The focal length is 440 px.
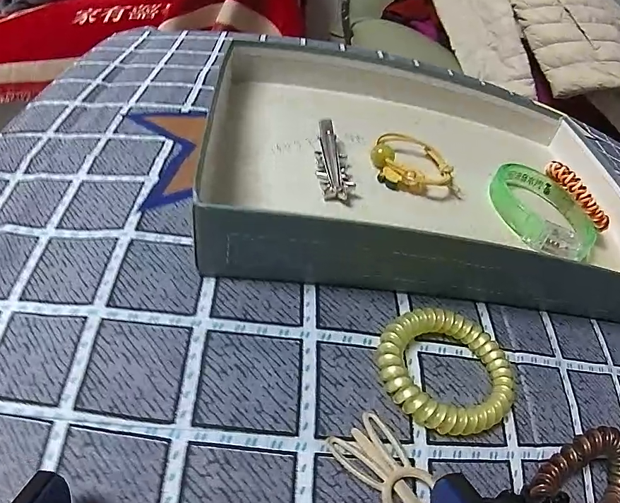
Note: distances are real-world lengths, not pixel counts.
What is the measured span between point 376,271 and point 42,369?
12.9 cm

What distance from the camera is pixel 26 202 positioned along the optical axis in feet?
0.604

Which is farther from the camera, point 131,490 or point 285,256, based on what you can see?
point 285,256

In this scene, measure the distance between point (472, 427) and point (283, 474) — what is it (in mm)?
68

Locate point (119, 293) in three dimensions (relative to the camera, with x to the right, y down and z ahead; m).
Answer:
(-0.072, 0.014, 0.154)

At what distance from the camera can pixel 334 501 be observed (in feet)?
0.371

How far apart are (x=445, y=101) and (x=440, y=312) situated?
0.758 feet

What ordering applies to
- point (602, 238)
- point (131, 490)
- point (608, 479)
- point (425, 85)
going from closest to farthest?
point (131, 490) → point (608, 479) → point (602, 238) → point (425, 85)

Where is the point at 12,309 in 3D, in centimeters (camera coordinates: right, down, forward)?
(-11.4, 1.7, 14.0)

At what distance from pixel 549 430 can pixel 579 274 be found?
0.235ft

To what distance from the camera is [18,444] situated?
4.08 inches

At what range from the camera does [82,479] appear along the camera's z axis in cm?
10.2

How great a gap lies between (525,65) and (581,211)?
1.653 feet

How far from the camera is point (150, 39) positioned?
38.1cm

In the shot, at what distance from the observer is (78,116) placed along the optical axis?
24.7 centimetres

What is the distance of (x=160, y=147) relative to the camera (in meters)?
0.231

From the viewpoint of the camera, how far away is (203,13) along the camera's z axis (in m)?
0.782

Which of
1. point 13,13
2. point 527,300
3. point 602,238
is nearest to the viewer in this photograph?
point 527,300

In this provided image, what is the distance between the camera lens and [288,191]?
0.696 feet

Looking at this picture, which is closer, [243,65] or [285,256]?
[285,256]

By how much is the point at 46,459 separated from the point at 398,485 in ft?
0.360

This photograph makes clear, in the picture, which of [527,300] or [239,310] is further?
[527,300]

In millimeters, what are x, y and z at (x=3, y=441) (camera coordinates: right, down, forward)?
(-97, 56, 103)
